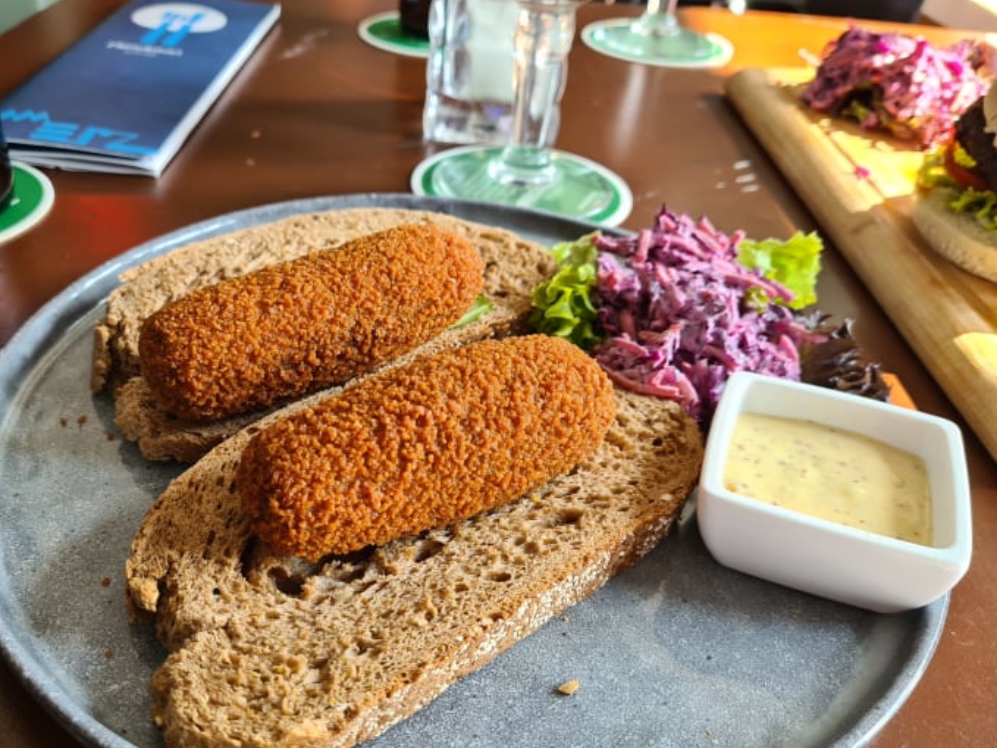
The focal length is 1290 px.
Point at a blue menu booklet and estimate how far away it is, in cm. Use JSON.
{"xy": [132, 83], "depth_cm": 56.9}
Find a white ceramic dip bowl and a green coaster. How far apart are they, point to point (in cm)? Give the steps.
White ceramic dip bowl: pixel (833, 540), depth ≈ 31.4 cm
Green coaster: pixel (554, 196), depth ≈ 50.5 cm
Difference in the image plane ≈ 11.9 cm
Depth difference = 50.5 - 31.4 = 19.1 cm
Distance = sqrt(difference in the image plane^2 + depth difference^2) = sqrt(11.9^2 + 19.1^2) = 22.5 cm
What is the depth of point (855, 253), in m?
0.482
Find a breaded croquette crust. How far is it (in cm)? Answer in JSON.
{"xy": [423, 444], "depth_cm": 32.3}
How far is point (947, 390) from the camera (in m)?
0.413
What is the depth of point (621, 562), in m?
0.331
